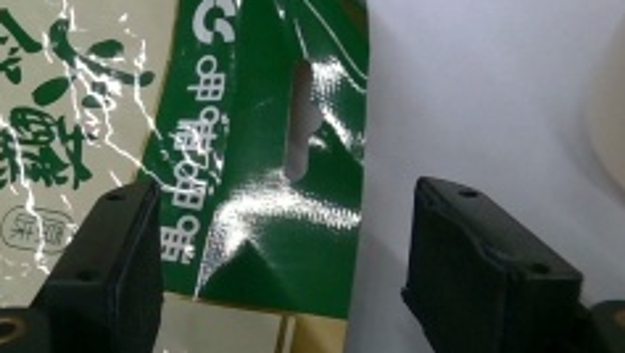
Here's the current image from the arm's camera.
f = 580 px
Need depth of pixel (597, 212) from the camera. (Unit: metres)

0.120m

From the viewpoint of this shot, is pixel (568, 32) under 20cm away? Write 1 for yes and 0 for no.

1

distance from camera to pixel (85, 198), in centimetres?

12.0cm

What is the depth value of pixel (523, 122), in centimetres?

12.8cm

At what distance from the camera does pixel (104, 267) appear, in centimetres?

6.9cm

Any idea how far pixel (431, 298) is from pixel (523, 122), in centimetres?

5.5cm

